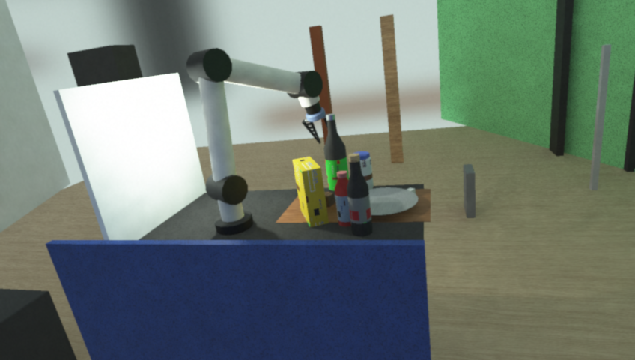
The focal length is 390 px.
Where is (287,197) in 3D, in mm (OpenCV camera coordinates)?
(-113, 67, 1469)

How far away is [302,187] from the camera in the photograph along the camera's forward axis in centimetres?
116.7

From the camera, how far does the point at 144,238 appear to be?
128.0 centimetres

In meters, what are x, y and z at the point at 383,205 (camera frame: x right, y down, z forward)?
(0.215, 0.082, 1.263)

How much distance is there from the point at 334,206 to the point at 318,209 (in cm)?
15.4

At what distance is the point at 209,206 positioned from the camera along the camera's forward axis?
1.49 metres

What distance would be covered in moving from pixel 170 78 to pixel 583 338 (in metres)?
1.95

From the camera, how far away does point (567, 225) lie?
244.8cm

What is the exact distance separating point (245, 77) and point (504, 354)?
1.46 m

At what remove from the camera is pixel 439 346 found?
164.1 cm

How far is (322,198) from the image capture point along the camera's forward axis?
1.17m

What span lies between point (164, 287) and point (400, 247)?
1.918ft

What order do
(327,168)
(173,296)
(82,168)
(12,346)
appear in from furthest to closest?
(12,346) > (327,168) > (82,168) > (173,296)

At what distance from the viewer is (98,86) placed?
3.784 feet

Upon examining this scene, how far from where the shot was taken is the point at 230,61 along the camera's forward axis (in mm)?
1121

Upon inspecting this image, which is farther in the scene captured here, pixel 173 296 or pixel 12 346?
pixel 12 346

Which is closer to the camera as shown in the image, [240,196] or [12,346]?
[240,196]

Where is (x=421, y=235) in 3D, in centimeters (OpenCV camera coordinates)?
(28.3, 15.1, 104.1)

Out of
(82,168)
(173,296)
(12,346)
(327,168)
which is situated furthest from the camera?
(12,346)

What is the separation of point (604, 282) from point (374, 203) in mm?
1419

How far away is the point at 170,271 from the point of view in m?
0.92

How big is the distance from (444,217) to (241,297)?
220.5 centimetres

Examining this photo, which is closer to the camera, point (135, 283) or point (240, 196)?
point (135, 283)
